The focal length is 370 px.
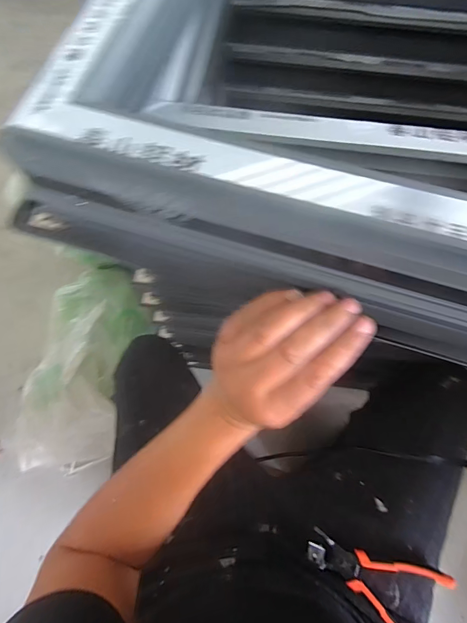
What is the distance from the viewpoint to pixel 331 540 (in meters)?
0.450

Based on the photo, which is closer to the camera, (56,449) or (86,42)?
(86,42)

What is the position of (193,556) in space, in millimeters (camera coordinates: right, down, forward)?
(-49, 305, 457)

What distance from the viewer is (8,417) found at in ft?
3.305

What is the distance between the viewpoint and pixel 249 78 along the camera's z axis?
2.281 ft

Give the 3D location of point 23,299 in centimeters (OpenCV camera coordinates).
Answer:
(-63.6, -3.8, 114.4)

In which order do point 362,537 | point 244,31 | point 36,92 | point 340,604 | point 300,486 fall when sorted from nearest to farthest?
point 36,92 < point 340,604 < point 362,537 < point 300,486 < point 244,31

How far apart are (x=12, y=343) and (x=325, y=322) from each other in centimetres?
116.3

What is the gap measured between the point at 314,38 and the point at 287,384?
0.672 metres

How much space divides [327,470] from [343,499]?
0.043m

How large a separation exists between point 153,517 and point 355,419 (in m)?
0.407

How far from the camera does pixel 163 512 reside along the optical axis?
328 millimetres

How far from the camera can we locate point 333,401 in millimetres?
906

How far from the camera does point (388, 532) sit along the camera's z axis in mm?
456

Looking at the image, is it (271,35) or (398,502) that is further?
(271,35)

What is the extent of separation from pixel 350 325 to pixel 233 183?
11.1 centimetres

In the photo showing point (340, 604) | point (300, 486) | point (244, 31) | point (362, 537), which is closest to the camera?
point (340, 604)

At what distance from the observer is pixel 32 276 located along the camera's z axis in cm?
114.2

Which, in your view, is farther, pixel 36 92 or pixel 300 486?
pixel 300 486

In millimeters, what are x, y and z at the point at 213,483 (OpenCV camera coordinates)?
(-27, 239, 509)

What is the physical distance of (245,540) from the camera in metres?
0.470

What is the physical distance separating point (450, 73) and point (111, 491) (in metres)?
0.814

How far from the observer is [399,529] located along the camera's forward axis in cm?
45.7
